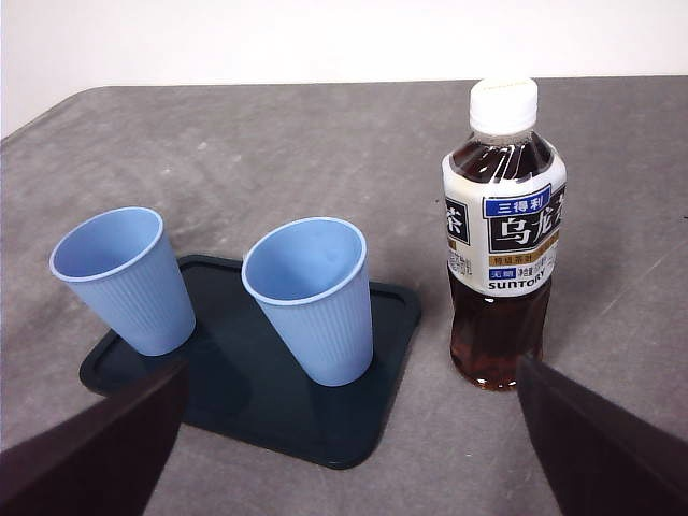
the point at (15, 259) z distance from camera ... 562mm.
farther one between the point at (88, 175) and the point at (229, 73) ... The point at (229, 73).
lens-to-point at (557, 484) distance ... 103mm.
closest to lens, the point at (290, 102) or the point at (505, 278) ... The point at (505, 278).
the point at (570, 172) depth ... 501mm.
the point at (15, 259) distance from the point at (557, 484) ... 632mm.
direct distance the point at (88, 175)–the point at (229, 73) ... 287mm.
